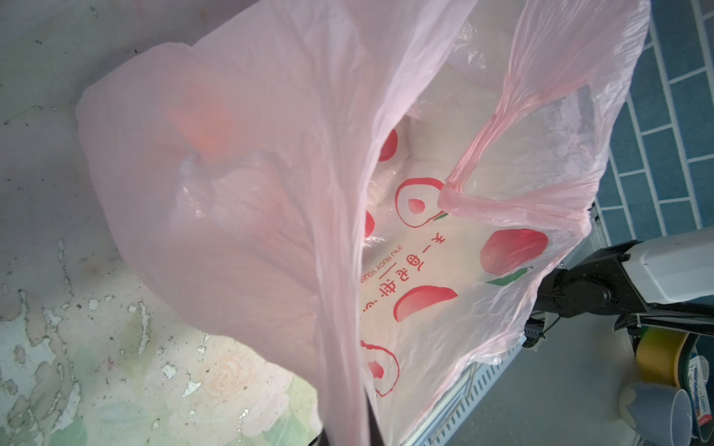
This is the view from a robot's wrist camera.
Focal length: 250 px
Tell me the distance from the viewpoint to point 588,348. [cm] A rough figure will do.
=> Approx. 51 cm
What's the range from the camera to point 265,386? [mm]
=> Approx. 256 mm
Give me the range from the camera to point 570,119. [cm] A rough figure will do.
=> Approx. 17 cm
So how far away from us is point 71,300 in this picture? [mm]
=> Approx. 197 mm
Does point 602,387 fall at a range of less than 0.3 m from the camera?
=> Nope
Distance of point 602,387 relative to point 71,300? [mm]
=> Approx. 872 mm
